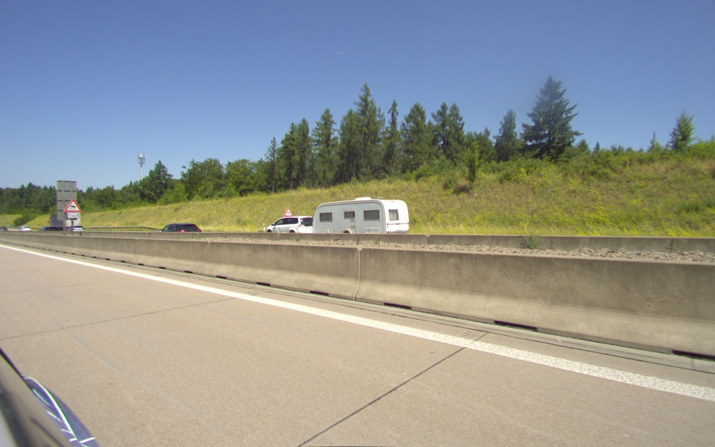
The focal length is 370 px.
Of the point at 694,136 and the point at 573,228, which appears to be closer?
the point at 573,228

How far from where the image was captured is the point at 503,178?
1309 inches

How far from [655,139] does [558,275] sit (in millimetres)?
33567

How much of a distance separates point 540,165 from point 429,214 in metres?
17.2

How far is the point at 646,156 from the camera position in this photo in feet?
90.4

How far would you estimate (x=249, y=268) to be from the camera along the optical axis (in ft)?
31.9

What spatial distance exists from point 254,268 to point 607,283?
7.55 metres

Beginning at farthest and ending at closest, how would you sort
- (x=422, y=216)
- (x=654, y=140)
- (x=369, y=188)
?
1. (x=369, y=188)
2. (x=654, y=140)
3. (x=422, y=216)

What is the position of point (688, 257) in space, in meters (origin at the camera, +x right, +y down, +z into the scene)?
(4.57, 0.47, 5.05)

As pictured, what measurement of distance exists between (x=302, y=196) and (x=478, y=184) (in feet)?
81.1

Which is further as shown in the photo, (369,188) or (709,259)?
(369,188)

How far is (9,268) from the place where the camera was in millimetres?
14330

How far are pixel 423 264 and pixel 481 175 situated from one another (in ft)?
103

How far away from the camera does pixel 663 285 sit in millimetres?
4266

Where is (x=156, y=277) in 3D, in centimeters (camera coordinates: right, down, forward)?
(-585, 159, 1109)

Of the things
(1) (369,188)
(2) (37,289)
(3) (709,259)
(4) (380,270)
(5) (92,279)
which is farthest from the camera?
(1) (369,188)

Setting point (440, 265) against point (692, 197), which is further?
point (692, 197)

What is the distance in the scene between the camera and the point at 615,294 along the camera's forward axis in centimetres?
457

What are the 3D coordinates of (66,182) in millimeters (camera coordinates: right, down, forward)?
(-21793, -2938, 28320)

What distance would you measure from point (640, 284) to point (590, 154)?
30.7 meters

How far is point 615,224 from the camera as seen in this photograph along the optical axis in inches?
916

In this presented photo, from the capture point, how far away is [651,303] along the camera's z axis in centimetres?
437

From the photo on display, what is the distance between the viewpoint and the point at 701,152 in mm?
25966
